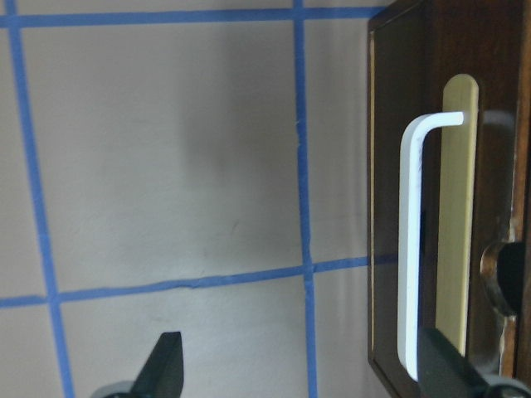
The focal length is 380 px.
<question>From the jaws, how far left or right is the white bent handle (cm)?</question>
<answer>Roughly 7.4 cm right for the white bent handle.</answer>
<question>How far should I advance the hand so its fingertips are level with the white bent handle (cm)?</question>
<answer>Something like 6.7 cm.</answer>
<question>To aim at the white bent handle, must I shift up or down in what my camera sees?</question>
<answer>It has to go up to point at the white bent handle.</answer>
